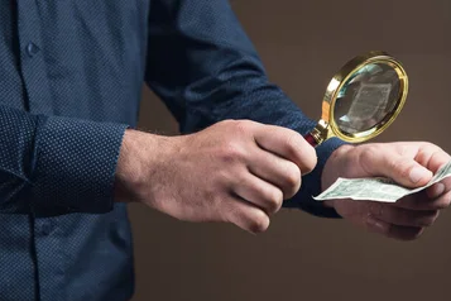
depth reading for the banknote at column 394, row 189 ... 36.9 in
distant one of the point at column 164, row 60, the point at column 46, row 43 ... the point at column 164, row 60
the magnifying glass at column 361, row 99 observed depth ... 37.0 in
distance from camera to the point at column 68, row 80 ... 41.9 in
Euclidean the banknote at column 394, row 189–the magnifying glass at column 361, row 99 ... 2.9 in
